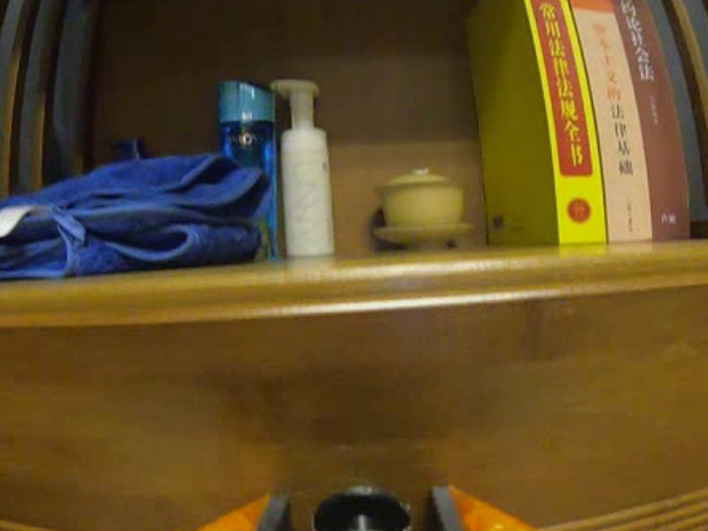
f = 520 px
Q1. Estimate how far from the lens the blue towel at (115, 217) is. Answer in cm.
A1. Approximately 25.0 centimetres.

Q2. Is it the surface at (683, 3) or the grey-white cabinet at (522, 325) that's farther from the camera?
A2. Not in this picture.

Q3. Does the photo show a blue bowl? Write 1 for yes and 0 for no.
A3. 0

